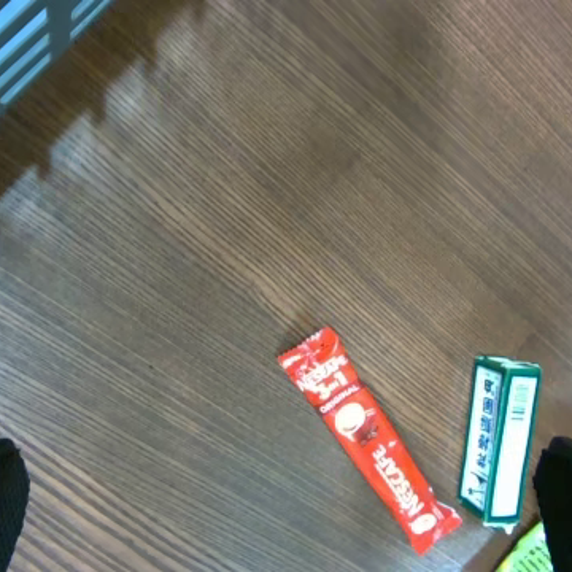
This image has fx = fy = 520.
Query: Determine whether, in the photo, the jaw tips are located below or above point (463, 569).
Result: above
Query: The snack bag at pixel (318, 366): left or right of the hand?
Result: right
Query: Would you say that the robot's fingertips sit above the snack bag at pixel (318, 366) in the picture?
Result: no
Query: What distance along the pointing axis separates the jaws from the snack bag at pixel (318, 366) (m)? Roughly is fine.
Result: about 0.17 meters
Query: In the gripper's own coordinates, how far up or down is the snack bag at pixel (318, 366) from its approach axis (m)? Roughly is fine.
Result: down: 0.10 meters
